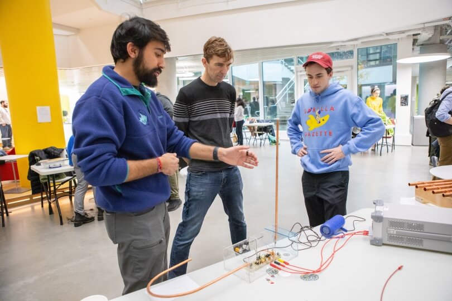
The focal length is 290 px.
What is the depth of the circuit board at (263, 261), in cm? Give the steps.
Edge pixels: (248, 267), (279, 253)
Actual size ≈ 13.5 cm
Apparent size = √((279 − 248)² + (267 − 253)²) = 34 px
Depth = focal length × actual size / apparent size = 290 × 13.5 / 34 = 115.1 cm
